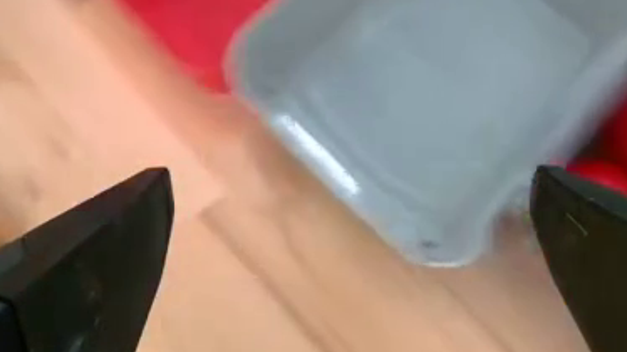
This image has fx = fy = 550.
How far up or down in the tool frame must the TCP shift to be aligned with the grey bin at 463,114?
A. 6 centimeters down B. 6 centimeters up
A
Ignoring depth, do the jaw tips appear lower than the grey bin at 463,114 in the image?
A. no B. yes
B
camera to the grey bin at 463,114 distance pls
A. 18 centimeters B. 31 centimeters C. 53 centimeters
B
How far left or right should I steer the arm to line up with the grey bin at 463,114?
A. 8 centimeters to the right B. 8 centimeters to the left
A
